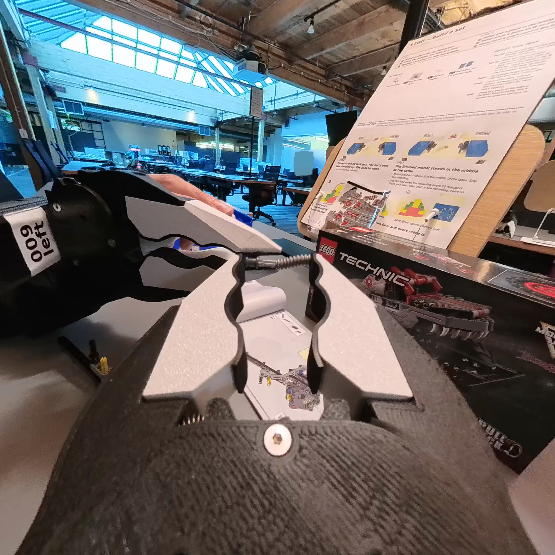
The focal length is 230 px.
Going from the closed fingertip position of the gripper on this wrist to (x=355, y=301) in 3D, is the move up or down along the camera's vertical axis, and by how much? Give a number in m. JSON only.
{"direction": "down", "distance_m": 0.024}

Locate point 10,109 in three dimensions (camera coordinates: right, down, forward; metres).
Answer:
(-3.778, -2.368, 3.292)

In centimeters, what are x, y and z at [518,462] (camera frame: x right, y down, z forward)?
(19.6, 15.0, 18.9)

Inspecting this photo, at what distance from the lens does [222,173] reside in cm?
492.8

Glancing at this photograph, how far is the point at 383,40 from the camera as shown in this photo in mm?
4361

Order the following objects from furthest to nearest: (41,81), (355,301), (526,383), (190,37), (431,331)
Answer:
(41,81), (190,37), (431,331), (526,383), (355,301)

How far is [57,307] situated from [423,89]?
631 mm

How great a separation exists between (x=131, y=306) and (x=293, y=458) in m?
0.379

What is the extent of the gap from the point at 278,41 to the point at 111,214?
21.796 feet

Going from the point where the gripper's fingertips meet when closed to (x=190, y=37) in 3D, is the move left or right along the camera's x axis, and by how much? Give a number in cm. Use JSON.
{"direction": "left", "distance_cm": 152.7}

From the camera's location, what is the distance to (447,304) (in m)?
0.210

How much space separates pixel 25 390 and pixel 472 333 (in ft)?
1.332

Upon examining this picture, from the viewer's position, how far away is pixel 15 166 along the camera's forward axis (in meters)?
4.360

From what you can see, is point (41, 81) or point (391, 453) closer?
point (391, 453)

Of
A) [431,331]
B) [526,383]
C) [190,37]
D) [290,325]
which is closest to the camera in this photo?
[526,383]

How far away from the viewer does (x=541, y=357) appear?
16.8 cm

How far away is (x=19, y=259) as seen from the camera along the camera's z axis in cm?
13.9

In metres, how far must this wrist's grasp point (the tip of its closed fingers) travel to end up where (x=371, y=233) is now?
0.217

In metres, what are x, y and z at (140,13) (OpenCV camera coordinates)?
(-2.159, -4.153, 3.658)

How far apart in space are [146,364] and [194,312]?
0.024 m

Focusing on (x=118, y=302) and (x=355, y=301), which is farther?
(x=118, y=302)

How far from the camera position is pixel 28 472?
16.3 centimetres

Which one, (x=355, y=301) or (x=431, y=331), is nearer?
(x=355, y=301)

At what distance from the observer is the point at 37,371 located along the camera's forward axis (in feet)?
0.775

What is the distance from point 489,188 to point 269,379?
36.7 centimetres

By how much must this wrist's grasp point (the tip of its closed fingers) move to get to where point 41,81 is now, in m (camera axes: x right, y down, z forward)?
(-4.792, -3.974, 4.575)

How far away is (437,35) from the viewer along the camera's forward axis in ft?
1.457
